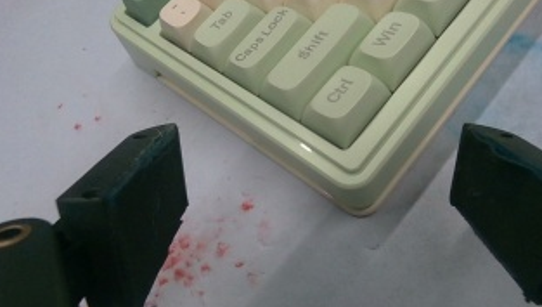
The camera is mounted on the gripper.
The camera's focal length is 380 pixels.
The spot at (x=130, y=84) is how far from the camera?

196 mm

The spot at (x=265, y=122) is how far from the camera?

123 mm

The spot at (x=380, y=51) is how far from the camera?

110 mm

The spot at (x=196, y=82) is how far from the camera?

141 mm

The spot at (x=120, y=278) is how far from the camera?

74 mm

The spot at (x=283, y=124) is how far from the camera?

119 mm

